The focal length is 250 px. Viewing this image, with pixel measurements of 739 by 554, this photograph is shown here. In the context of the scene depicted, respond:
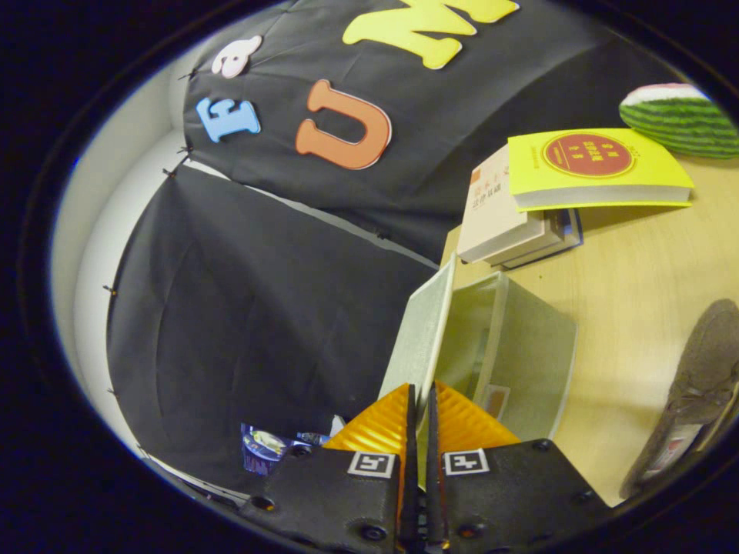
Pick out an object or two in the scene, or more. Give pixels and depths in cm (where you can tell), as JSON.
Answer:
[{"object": "small plastic bottle", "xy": [312, 438]}, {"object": "pale green storage box", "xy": [533, 362], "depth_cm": 19.1}, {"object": "yellow book", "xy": [595, 169], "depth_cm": 17.7}, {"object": "wooden table", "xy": [649, 277]}, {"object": "toy watermelon slice", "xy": [680, 119]}]

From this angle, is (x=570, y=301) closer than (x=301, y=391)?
Yes

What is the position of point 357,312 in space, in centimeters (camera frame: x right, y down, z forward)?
(-5.1, 16.5, 99.9)

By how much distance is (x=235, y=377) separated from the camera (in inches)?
33.42

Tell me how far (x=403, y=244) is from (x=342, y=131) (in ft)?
1.963

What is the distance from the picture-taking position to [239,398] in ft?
2.698

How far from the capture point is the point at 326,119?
0.588m

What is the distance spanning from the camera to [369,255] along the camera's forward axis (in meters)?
1.009

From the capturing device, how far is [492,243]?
0.338 m

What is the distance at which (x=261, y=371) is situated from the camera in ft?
2.942

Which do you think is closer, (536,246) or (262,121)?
(536,246)

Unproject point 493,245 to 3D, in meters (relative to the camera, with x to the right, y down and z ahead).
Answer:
(0.187, -0.056, 0.342)

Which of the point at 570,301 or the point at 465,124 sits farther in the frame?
the point at 465,124

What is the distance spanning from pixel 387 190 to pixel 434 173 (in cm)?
19.0

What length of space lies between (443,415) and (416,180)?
0.728m

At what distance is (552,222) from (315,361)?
38.50 inches

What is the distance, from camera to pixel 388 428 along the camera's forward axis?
8.6 cm

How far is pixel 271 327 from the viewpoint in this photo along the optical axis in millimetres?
942
